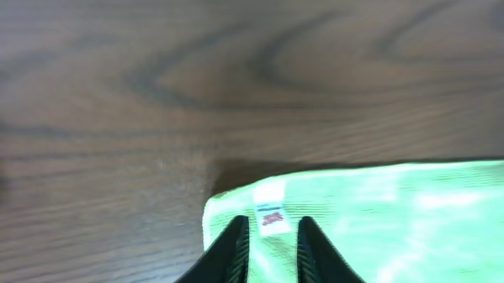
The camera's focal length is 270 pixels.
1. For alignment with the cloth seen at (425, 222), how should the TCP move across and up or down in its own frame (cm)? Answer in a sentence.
To center the cloth seen at (425, 222) on the tool axis, the gripper moves 12.4 cm right and 9.0 cm down.
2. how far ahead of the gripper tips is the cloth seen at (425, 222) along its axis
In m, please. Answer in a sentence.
Only counting the approach direction, the cloth seen at (425, 222) is forward of the fingertip plane by 0.094 m.
